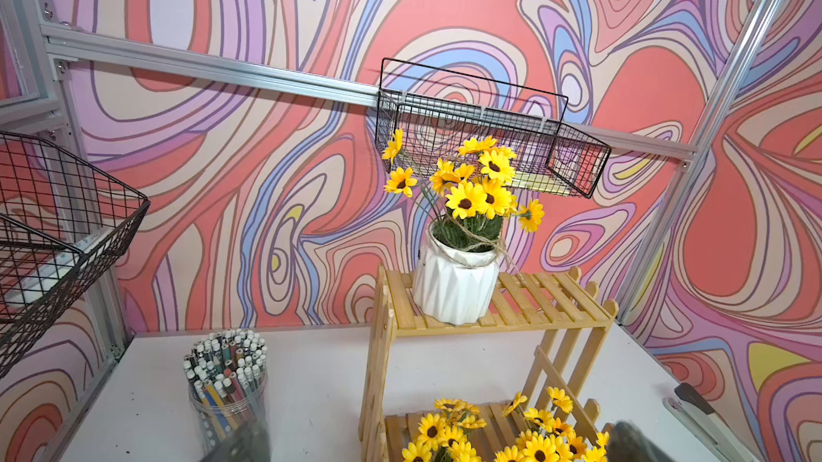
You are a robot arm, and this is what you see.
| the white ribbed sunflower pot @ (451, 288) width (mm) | 84 |
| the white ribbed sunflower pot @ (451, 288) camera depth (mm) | 349 |
